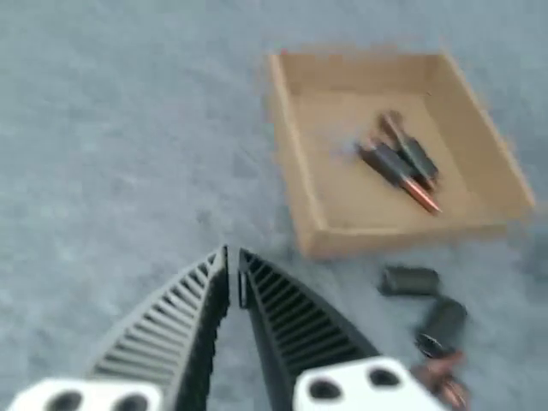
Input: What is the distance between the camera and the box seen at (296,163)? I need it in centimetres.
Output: ~21.8 cm.
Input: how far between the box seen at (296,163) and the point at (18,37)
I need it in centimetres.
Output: ~20.4 cm.
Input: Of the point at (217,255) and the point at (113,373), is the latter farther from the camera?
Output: No.
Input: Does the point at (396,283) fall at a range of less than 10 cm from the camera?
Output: No.
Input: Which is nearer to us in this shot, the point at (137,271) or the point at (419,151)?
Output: The point at (137,271).
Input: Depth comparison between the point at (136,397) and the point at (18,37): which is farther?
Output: The point at (18,37).
